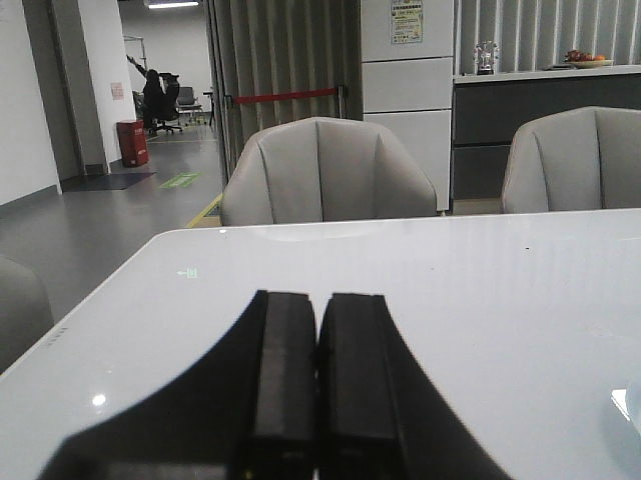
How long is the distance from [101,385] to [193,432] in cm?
45.9

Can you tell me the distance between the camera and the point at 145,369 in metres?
0.49

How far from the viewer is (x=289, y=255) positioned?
768 mm

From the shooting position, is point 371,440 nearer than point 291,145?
Yes

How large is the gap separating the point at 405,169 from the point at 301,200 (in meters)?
0.26

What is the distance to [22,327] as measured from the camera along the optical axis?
729mm

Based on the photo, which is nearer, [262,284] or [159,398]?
[159,398]

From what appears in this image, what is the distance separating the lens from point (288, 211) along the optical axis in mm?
1179

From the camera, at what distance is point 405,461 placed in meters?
0.07

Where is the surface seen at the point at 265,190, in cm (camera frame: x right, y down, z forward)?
(-13.1, -6.5, 115.5)

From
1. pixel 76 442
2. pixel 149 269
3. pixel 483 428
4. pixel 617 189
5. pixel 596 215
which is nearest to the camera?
pixel 76 442

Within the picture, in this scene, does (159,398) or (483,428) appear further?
(483,428)

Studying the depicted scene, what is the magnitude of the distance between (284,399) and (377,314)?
3.2cm

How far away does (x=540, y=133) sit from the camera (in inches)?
42.29

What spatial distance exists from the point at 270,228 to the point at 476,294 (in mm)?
426

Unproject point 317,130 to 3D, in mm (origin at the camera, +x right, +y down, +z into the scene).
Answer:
(-8, -217, 1217)

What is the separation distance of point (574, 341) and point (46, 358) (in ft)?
1.77

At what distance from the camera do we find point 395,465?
70 mm

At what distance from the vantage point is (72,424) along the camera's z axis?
0.41m

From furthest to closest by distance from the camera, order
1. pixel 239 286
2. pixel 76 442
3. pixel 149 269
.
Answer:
pixel 149 269 > pixel 239 286 > pixel 76 442

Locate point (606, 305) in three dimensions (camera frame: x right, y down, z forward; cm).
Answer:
(32.1, 9.9, 55.8)

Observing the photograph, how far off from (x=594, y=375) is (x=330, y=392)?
444 millimetres

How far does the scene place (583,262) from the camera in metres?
0.68
